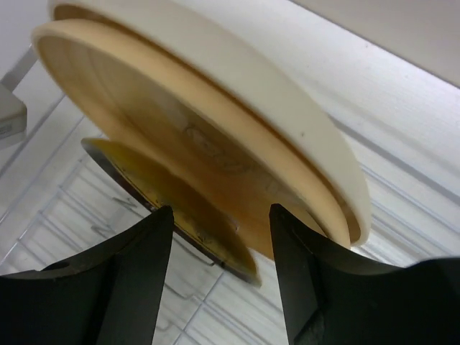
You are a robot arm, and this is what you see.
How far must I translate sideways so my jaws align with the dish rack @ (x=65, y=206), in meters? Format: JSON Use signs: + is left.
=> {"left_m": 0.161}
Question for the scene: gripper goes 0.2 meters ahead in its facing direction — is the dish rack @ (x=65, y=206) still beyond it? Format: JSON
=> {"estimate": false}
